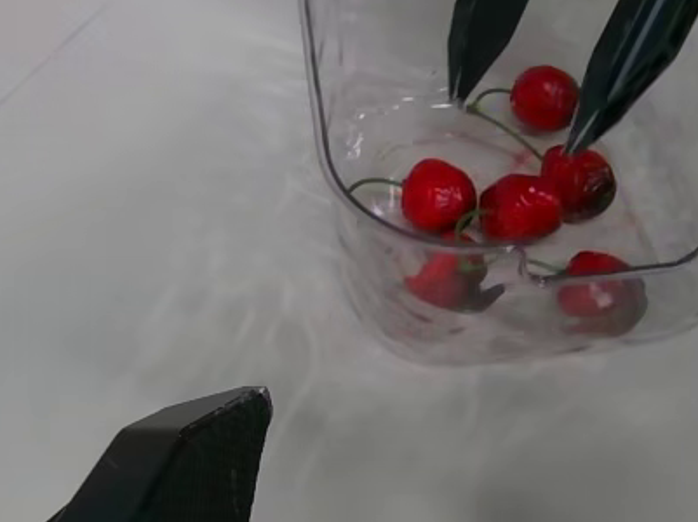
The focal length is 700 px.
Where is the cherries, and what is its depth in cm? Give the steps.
Pixel: (523, 206)
Opposite edges: (481, 208), (561, 208)
Size in the image = 561 - 481 = 80 px
Real size: about 3.1 cm
Distance from the camera = focal length * real size / size in the image = 700 * 3.1 / 80 = 27.1 cm
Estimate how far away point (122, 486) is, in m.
0.066
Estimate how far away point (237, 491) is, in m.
0.087
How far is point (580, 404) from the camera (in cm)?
23.9
